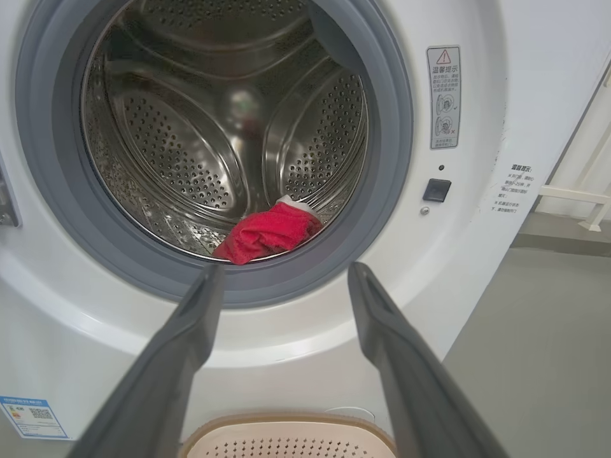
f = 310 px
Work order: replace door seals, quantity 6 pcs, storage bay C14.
1. The spot at pixel [377, 402] or the perforated steel drum at [184, 127], which one's closer?
the spot at pixel [377, 402]
2. What's the distance from my viewpoint to the spot at pixel [161, 128], in cm? Roughly is fine. Don't use digits.
sixty-one centimetres
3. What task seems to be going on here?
Unloading or loading laundry
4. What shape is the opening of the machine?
The opening is round.
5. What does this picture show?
A gripper with two dark fingers is in front of an open white front-loading washing machine with a red cloth item inside its metal drum.
6. The spot at pixel [198, 69] or the spot at pixel [7, 385], which one's closer?
the spot at pixel [7, 385]
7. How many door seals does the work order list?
The work order lists 6 pcs.
